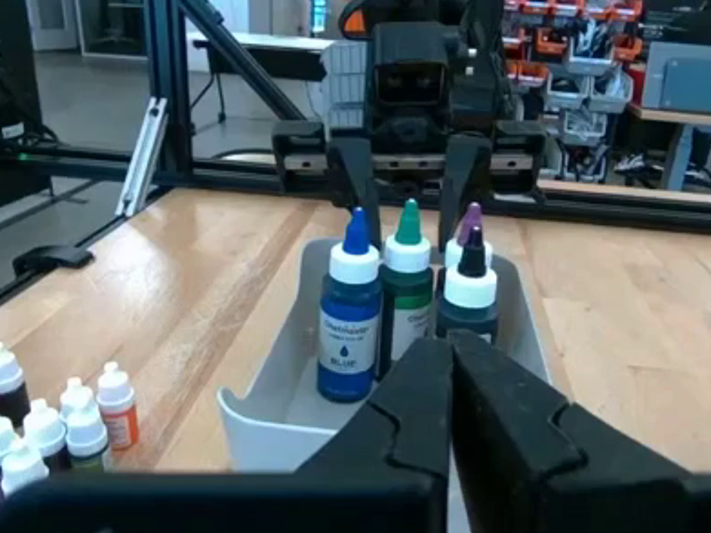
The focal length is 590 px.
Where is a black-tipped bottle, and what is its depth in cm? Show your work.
Location: (466, 311)
Edges: (446, 284), (495, 284)
Size in the image = 495 - 446 = 49 px
Actual size ~ 2.6 cm
Depth = focal length * actual size / size in the image = 590 * 2.6 / 49 = 31.3 cm
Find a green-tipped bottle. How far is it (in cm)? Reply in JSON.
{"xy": [406, 271], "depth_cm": 34.8}
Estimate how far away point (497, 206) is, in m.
0.710
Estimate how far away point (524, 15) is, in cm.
210.2
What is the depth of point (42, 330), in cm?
41.6
